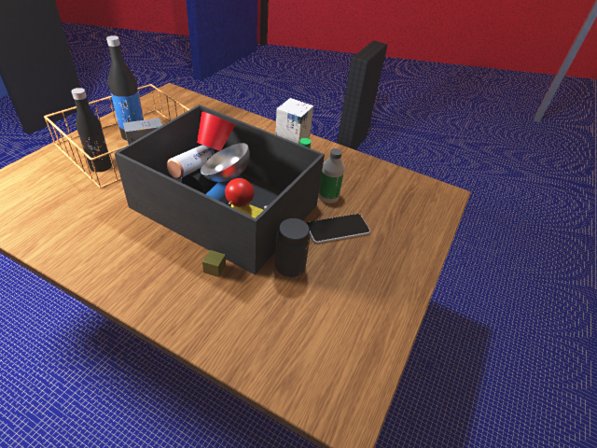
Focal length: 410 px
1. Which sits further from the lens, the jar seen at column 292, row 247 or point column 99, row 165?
Point column 99, row 165 is further.
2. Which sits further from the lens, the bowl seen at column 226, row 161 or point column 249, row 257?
The bowl seen at column 226, row 161 is further.
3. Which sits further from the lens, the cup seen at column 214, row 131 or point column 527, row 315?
Point column 527, row 315 is further.
